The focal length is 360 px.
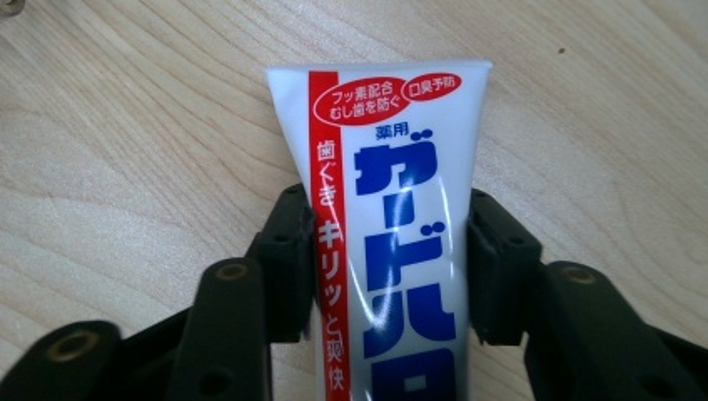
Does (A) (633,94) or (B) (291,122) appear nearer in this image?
(B) (291,122)

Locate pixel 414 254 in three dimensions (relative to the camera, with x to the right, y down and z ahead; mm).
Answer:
(12, 11, 73)

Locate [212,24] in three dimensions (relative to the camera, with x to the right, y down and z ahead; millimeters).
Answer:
(-44, -55, 112)

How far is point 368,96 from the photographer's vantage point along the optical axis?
0.270 feet

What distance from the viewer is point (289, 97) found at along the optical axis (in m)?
0.086

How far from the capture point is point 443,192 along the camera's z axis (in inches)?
3.01

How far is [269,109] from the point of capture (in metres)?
0.112

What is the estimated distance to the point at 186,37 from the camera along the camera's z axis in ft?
0.365

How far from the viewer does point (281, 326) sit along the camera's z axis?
75 mm

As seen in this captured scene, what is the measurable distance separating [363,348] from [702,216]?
0.119m

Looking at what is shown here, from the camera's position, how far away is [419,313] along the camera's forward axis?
8.0cm

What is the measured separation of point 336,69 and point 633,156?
0.328 feet

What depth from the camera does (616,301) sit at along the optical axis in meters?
0.060

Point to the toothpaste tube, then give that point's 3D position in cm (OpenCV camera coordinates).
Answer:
(393,226), at (0.8, 0.5, 7.4)

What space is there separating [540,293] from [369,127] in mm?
47

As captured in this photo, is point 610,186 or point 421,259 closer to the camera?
point 421,259

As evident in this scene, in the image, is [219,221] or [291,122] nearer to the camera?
[291,122]

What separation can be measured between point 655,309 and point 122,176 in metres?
0.171
